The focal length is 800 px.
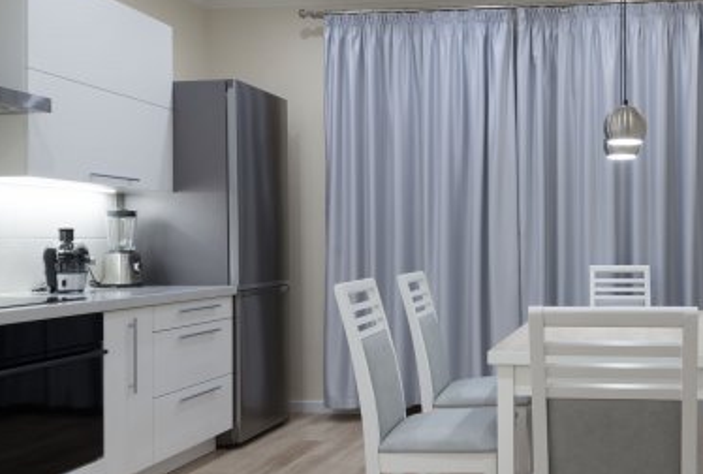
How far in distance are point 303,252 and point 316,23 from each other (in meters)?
1.62

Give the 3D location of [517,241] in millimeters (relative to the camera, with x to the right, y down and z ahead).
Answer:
(1110, 31, 5249)

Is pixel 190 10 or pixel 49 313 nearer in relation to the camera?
pixel 49 313

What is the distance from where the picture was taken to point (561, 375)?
1868 mm

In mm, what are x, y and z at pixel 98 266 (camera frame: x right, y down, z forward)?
(-1416, 178, 4973)

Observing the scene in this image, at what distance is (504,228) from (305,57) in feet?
6.25

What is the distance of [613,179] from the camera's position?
503 cm

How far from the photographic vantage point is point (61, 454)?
11.8 feet

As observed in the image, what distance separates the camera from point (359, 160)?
5.63 meters

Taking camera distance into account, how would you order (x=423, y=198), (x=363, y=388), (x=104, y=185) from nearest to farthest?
(x=363, y=388), (x=104, y=185), (x=423, y=198)

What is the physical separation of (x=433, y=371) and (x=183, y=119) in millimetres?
2327

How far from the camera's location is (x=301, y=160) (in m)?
5.92

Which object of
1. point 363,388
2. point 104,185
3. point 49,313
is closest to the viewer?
point 363,388

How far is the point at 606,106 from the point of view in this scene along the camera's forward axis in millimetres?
5102

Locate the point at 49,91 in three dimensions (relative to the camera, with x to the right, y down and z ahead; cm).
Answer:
(-134, -66, 403)

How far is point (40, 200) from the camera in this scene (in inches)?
179

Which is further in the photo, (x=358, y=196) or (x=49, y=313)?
(x=358, y=196)

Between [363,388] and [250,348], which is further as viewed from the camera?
[250,348]

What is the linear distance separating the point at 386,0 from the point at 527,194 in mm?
1697

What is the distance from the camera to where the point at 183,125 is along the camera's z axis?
5064 millimetres

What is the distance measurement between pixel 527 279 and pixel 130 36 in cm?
274

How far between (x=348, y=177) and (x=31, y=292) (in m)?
2.11

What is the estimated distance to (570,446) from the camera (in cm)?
186
